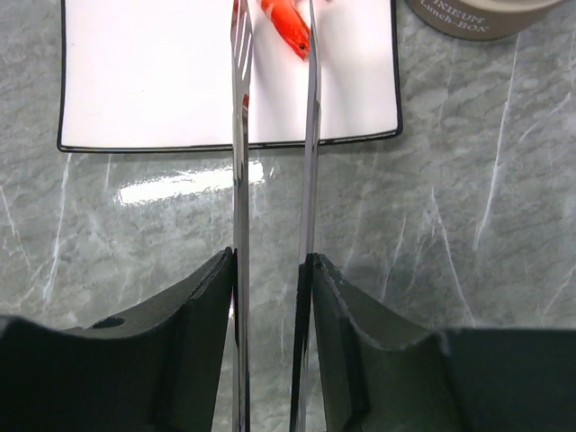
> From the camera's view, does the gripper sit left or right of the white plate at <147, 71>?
Right.
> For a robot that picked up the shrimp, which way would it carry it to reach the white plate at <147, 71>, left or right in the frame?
Left.
